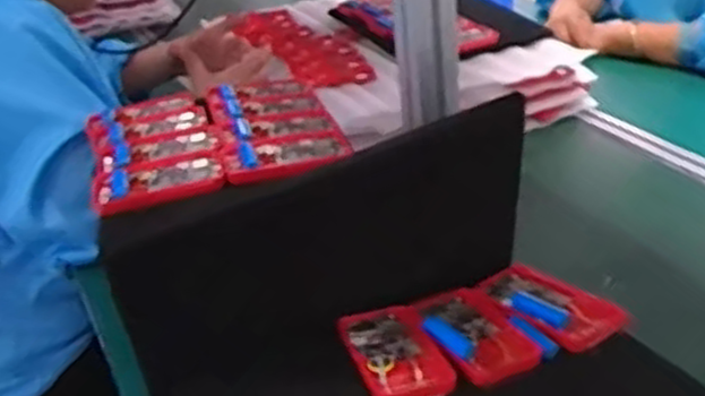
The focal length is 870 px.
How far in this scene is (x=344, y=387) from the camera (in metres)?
0.659

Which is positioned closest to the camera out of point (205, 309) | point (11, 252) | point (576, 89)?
point (205, 309)

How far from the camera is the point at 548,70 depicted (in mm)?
1274

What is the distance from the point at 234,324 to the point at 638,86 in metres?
1.094

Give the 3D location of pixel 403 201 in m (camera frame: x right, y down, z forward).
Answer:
(0.041, 0.003, 0.692)

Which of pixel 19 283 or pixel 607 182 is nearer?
pixel 19 283

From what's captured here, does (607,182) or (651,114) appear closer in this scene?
(607,182)

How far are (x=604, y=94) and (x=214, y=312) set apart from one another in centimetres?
109.3

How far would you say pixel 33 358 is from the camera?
1118mm

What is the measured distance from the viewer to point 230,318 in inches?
26.34

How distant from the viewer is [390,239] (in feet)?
2.310

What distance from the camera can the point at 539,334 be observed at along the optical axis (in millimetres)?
692

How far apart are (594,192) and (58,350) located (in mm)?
818

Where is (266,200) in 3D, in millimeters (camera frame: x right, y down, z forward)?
(-64, 2, 643)

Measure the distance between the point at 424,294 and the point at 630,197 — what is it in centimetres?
69.0

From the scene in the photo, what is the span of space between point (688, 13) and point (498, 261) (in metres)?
0.967

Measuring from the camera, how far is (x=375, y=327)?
0.720m

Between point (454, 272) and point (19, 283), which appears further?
point (19, 283)

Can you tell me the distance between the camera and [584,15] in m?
1.574

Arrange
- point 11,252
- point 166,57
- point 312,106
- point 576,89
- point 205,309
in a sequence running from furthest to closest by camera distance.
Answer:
point 166,57 > point 576,89 > point 11,252 > point 312,106 > point 205,309

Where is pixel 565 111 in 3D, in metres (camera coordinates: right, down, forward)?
(0.316, -0.129, 1.291)

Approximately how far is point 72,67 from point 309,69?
1.317ft

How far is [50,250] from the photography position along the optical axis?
42.11 inches
